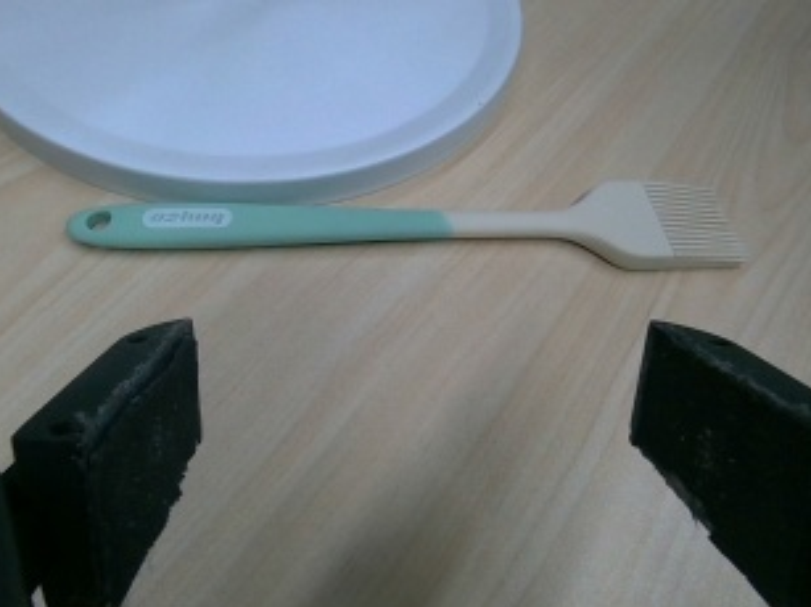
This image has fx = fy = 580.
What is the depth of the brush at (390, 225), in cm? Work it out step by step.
Real span ~ 20.3 cm
Edge pixels: (67, 225), (730, 225)
Apparent span = 730 - 67 = 663 px
Depth = focal length * real span / apparent span = 580 * 20.3 / 663 = 17.8 cm
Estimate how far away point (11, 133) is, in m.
0.18
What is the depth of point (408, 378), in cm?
15.3
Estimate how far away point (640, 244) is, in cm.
17.3
